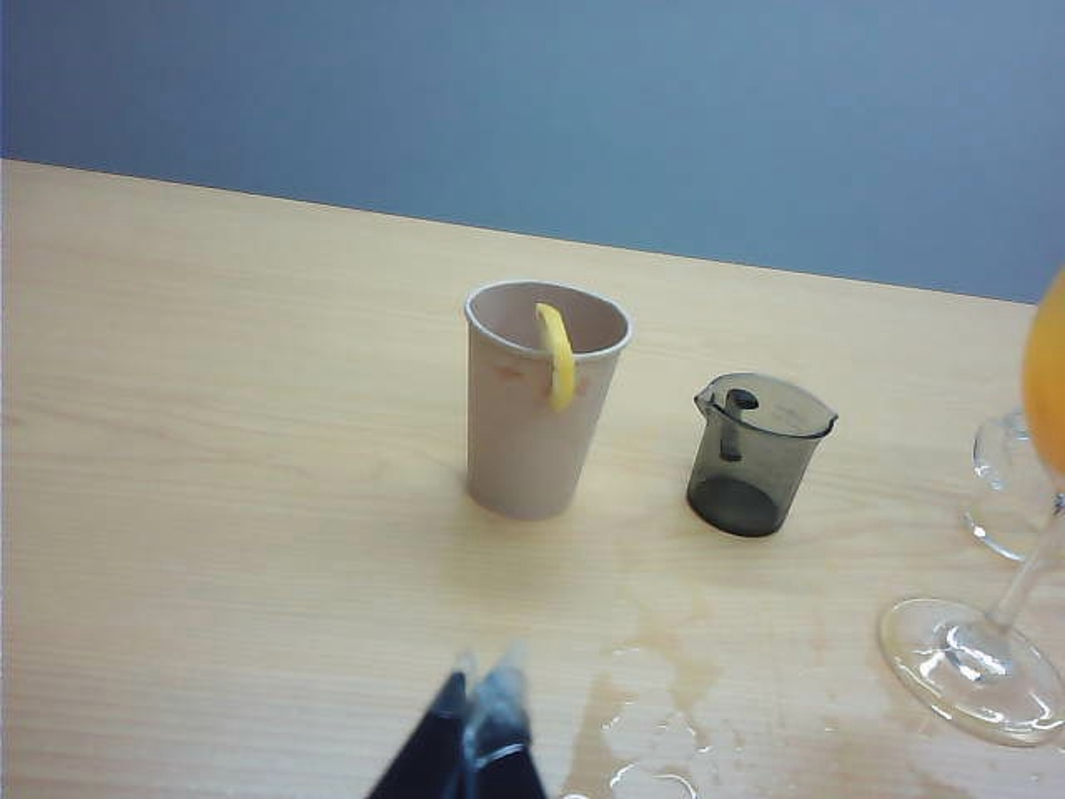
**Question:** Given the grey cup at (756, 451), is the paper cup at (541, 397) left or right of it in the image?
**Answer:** left

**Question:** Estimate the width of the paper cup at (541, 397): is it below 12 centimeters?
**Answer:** yep

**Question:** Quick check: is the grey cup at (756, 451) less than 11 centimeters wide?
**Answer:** yep

